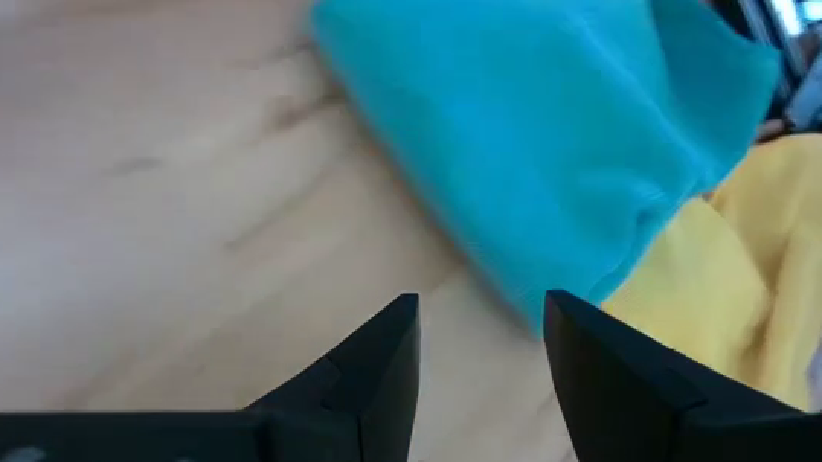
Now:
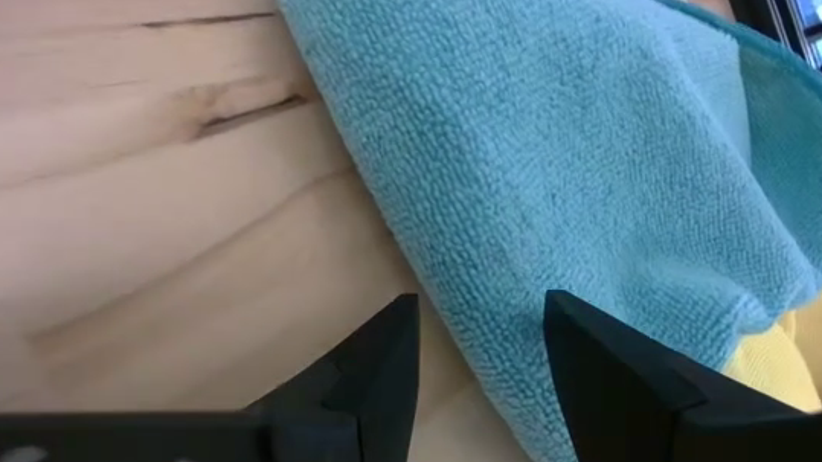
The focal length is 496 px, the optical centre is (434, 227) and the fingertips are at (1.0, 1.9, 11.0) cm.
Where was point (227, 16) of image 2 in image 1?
[286, 52]
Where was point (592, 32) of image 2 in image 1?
[513, 26]
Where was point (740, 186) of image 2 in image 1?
[642, 112]
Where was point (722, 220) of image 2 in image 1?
[632, 137]
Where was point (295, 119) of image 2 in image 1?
[335, 111]
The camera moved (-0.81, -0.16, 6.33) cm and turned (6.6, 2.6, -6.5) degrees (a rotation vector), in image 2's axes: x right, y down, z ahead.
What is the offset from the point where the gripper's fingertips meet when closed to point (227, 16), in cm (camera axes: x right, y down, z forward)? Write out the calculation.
Same point in image 1: (286, 52)
Lens distortion: small
With the camera's turn undone = (286, 52) rotated by (-6.6, -2.6, 6.5) degrees = (284, 96)
Disparity in y = 96 − 16 = 80 px
Pixels from centre = 96 − 227 = -131 px
Depth = (focal length × move down − pixels from centre × move ahead) ÷ disparity = (496 × (-0.16) − (-131) × 6.33) ÷ 80 = (-79.36 − (-829.23)) ÷ 80 = 749.87 ÷ 80 = 9.4 cm
Right of the camera = (x − centre x) × depth ÷ focal length = (227 − 434) × 9.4 ÷ 496 = -3.9 cm
Down from the camera = (y − centre y) × depth ÷ focal length = (16 − 227) × 9.4 ÷ 496 = -4.0 cm
From the fingertips = (right, down, depth) − fingertips = (-3.9, -4.0, 9.4) − (1.0, 1.9, 11.0) = (-4.9, -5.9, -1.6) cm
Between the fingers? no
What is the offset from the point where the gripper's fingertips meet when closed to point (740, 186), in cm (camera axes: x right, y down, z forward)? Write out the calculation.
Same point in image 1: (642, 112)
Lens distortion: small
With the camera's turn undone = (642, 112) rotated by (-6.6, -2.6, 6.5) degrees = (621, 194)
Disparity in x = 621 − 740 = -119 px
Pixels from centre = 621 − 434 = 187 px
Depth = (focal length × move right − pixels from centre × move ahead) ÷ disparity = (496 × (-0.81) − 187 × 6.33) ÷ (-119) = (-401.76 − 1183.71) ÷ (-119) = -1585.47 ÷ (-119) = 13.3 cm
Right of the camera = (x − centre x) × depth ÷ focal length = (740 − 434) × 13.3 ÷ 496 = 8.2 cm
Down from the camera = (y − centre y) × depth ÷ focal length = (186 − 227) × 13.3 ÷ 496 = -1.1 cm
From the fingertips = (right, down, depth) − fingertips = (8.2, -1.1, 13.3) − (1.0, 1.9, 11.0) = (7.2, -3.0, 2.3) cm
Between the fingers? no
